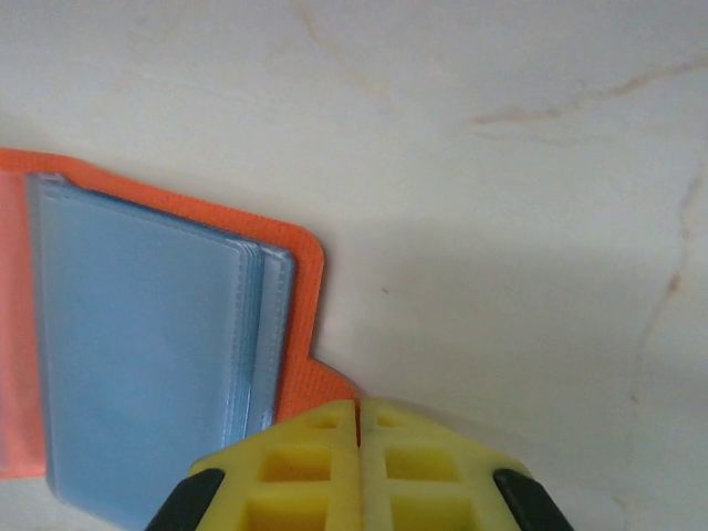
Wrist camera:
To be level with the card holder @ (148, 299), the gripper must still advance 1.7 cm.
Seen from the wrist camera, the card holder @ (148, 299) is offset from the fingertips by 4.9 cm to the left.
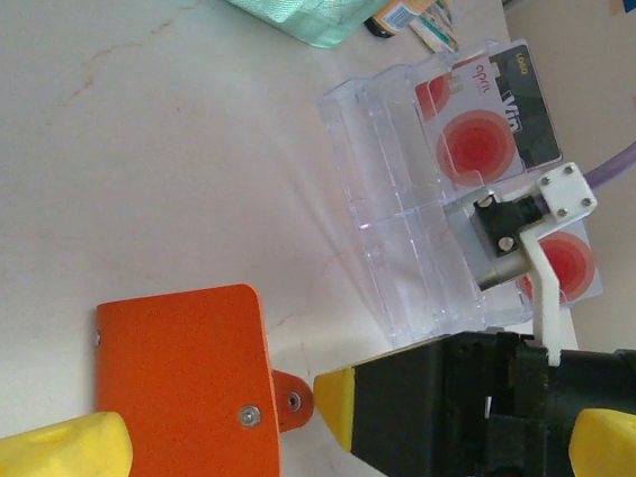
To be level with the dark card, the gripper must still advance 25.9 cm.
Seen from the wrist camera, the dark card is offset from the fingertips by 12.8 cm to the right.
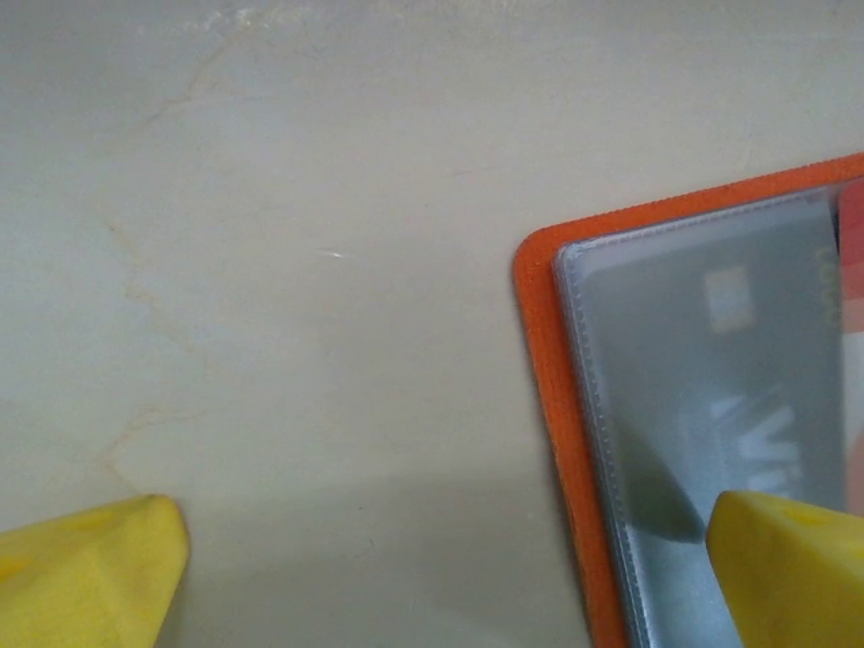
To be level with the dark grey credit card, the gripper must still advance 1.9 cm.
Seen from the wrist camera, the dark grey credit card is offset from the fingertips by 4.8 cm to the right.
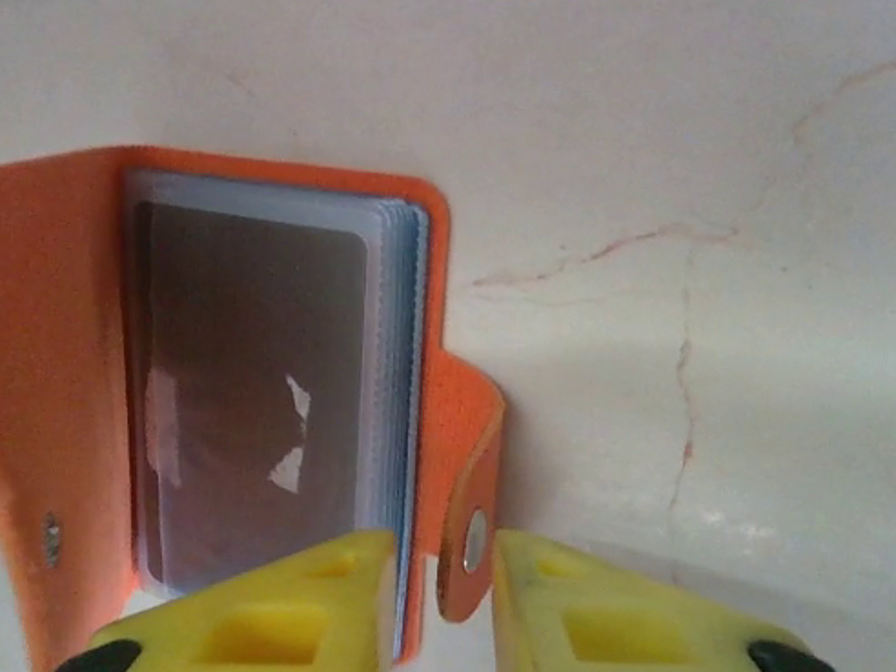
To be level with the orange card holder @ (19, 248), the gripper must still advance 3.3 cm.
Seen from the wrist camera, the orange card holder is offset from the fingertips by 6.6 cm to the left.
